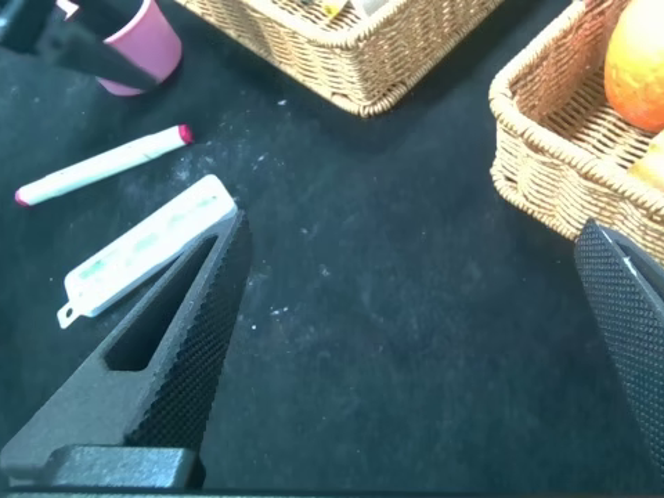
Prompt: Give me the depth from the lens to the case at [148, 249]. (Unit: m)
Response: 0.305

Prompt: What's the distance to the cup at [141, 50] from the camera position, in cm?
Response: 37.5

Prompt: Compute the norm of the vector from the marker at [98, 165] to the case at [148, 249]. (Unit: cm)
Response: 10.9

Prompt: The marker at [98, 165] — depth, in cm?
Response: 35.7

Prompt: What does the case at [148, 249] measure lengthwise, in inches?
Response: 5.8

